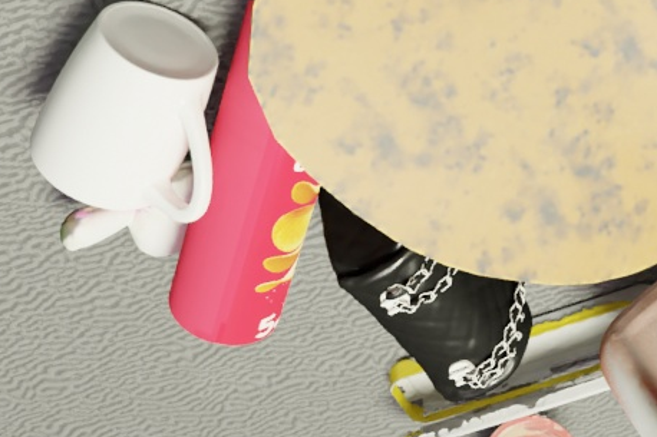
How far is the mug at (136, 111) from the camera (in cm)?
71.1
